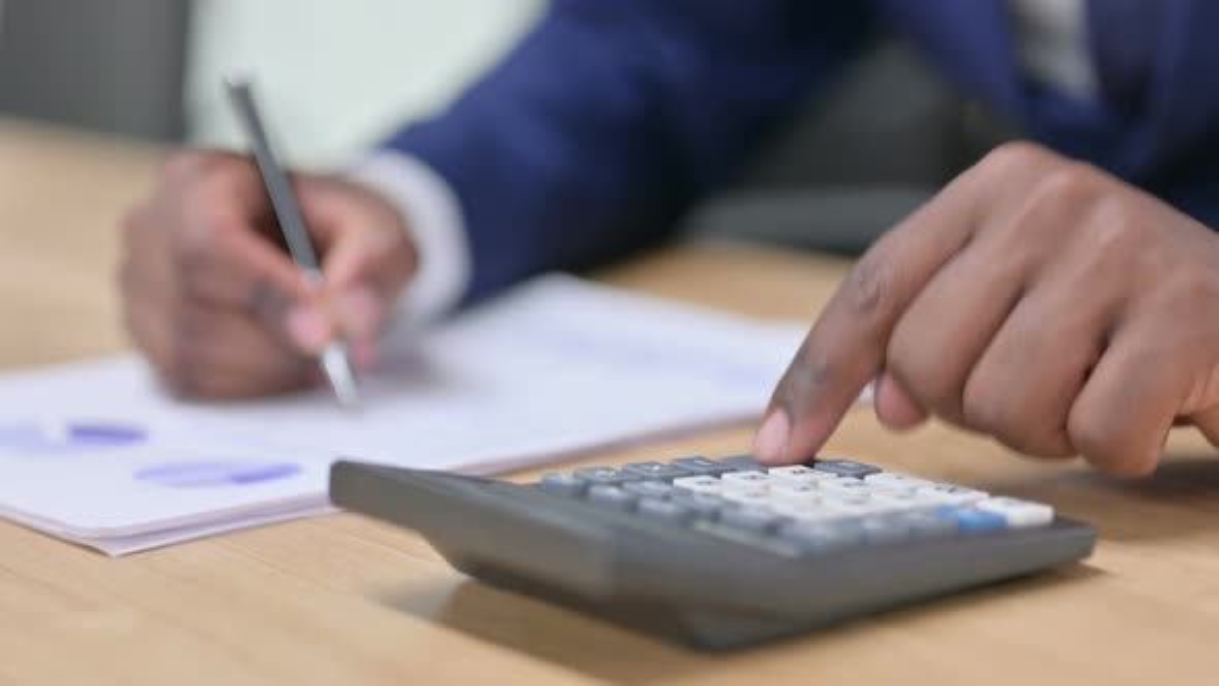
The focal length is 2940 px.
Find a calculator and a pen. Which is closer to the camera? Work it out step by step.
Calculator: pixel (722, 538), depth ≈ 69.0 cm
Pen: pixel (292, 230), depth ≈ 100.2 cm
Comparison: 69.0 < 100.2
Closer to the camera: calculator
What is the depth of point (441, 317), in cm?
113.5
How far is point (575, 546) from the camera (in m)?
0.671
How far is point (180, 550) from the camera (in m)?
0.774
